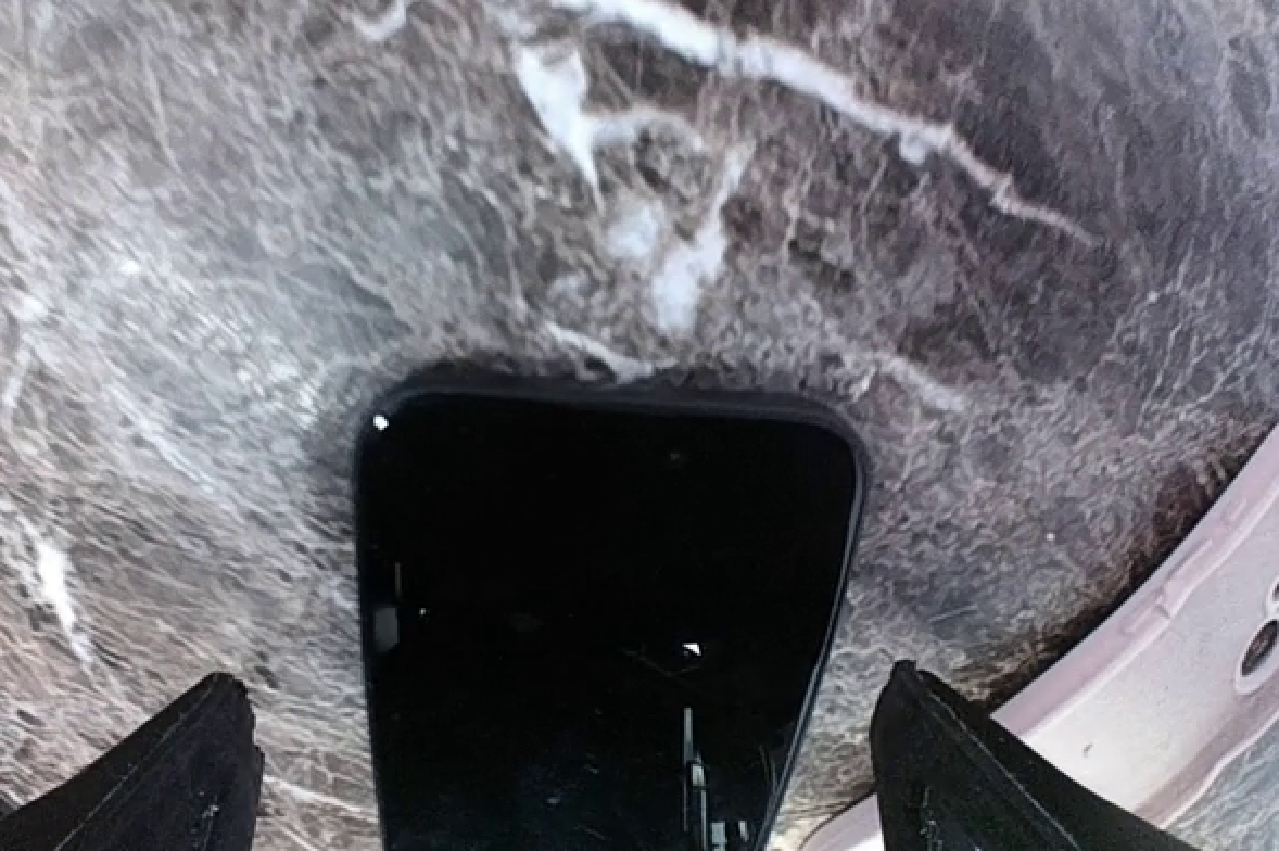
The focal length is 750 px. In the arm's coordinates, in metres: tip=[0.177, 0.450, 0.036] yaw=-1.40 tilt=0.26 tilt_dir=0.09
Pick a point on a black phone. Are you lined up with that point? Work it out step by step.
Black phone: pixel (602, 574)
Going straight down, the gripper lands at: (566, 660)
Gap right in the image ≈ 0.006 m
Gap up in the image ≈ 0.015 m
Image right, in the arm's axes = (cos(yaw), sin(yaw)) = (cos(-1.40), sin(-1.40)) = (0.170, -0.985)
Image up, in the arm's axes = (-sin(yaw), cos(yaw)) = (0.985, 0.170)
Move = gap right · image right + gap up · image up = 0.006 · (0.170, -0.985) + 0.015 · (0.985, 0.170) = (0.016, -0.003) m
Goal = tip + move = (0.177, 0.450) + (0.016, -0.003) = (0.193, 0.447) m
Distance to move = √(0.016² + (-0.003)²) = 0.016 m
Lined up (within 0.02 m)? 0.016 < 0.02, so yes
